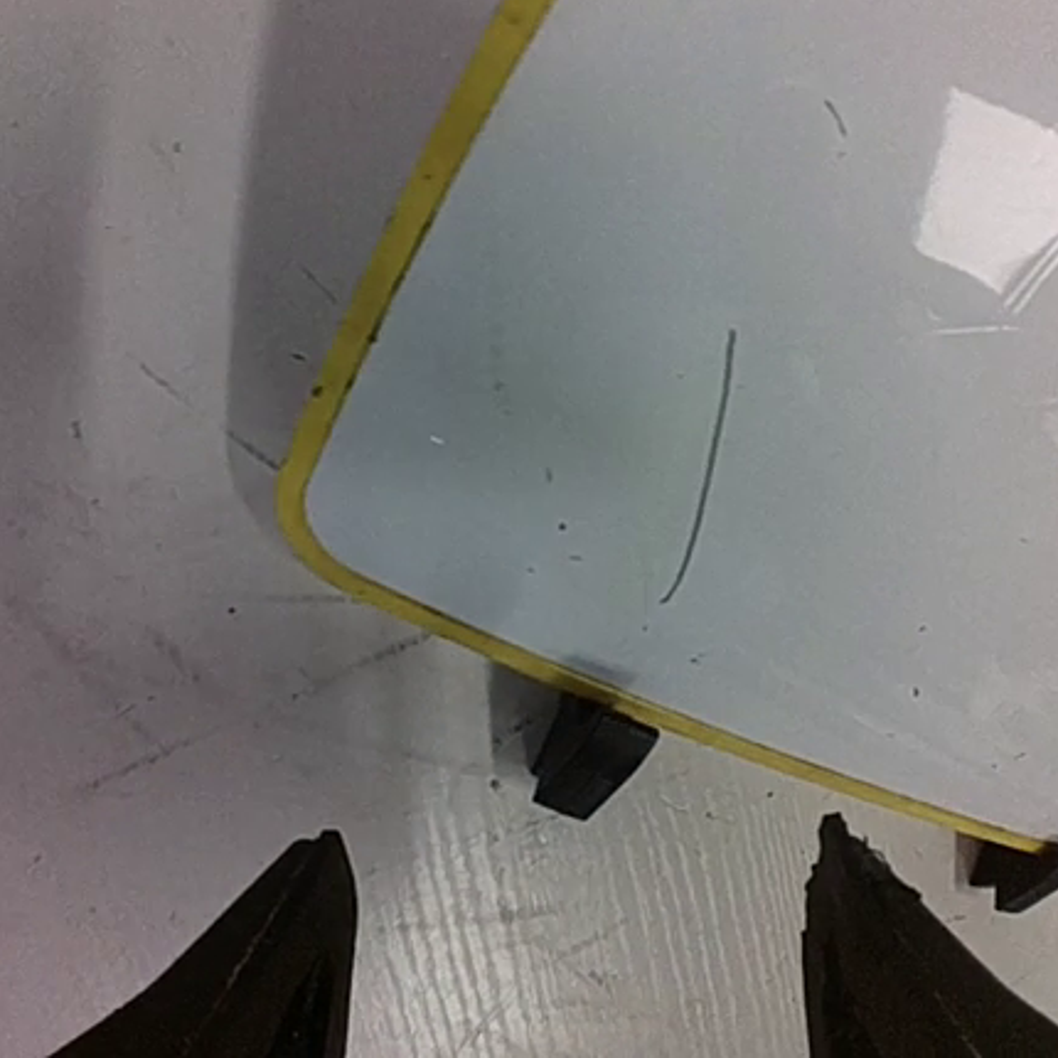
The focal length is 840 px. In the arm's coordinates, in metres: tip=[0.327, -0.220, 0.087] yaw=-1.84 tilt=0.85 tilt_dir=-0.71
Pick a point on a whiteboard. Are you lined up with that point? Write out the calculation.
Whiteboard: pixel (921, 244)
Where the gripper would land if lowered vertically: (412, 797)
Error right in the picture: about 0.043 m
Error up in the picture: about 0.085 m
Picture right, in the arm's axes = (cos(yaw), sin(yaw)) = (cos(-1.84), sin(-1.84)) = (-0.266, -0.964)
Picture up, in the arm's axes = (-sin(yaw), cos(yaw)) = (0.964, -0.266)
Move = error right * picture right + error up * picture up = 0.043 * (-0.266, -0.964) + 0.085 * (0.964, -0.266) = (0.071, -0.064) m
New position = tip + move = (0.327, -0.220) + (0.071, -0.064) = (0.398, -0.284) m
Length of the move = sqrt(0.071^2 + (-0.064)^2) = 0.096 m
Lined up (within 0.02 m)? 0.096 >= 0.02, so no
